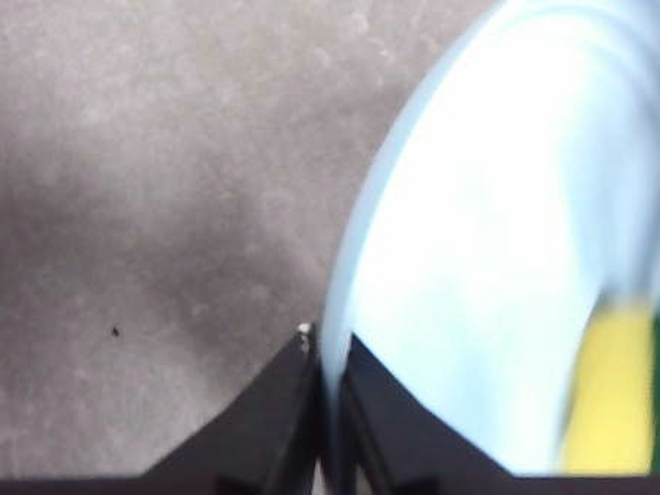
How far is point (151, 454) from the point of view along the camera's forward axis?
0.887ft

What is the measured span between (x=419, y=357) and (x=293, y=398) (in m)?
0.063

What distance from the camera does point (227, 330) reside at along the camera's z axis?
29.7cm

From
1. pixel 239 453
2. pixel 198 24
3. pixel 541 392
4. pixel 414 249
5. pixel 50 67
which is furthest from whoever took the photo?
pixel 198 24

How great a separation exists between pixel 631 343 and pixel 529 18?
105 mm

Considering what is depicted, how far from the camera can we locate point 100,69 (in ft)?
1.077

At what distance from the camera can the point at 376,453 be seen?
85 millimetres

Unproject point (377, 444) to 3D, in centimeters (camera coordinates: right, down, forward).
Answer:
(0.6, 2.5, 8.7)

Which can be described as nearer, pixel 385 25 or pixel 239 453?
pixel 239 453

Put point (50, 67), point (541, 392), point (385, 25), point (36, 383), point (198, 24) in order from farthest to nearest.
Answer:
point (385, 25)
point (198, 24)
point (50, 67)
point (36, 383)
point (541, 392)

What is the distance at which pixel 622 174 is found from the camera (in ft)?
0.665

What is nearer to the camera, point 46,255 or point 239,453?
point 239,453

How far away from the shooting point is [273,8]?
379 mm

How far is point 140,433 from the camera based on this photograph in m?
0.272

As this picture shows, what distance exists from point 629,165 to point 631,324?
0.049 meters

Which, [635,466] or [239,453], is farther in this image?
[635,466]

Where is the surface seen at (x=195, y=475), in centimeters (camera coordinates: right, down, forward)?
(-1.6, 2.7, 8.0)

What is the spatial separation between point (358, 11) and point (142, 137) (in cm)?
16.1

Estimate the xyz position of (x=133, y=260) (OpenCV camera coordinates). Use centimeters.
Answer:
(-8.6, 0.5, 29.4)

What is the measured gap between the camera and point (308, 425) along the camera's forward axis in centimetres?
10.8

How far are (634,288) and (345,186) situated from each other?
0.168m

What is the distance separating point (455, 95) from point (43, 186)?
0.698 ft

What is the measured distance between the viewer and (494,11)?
15.1 cm
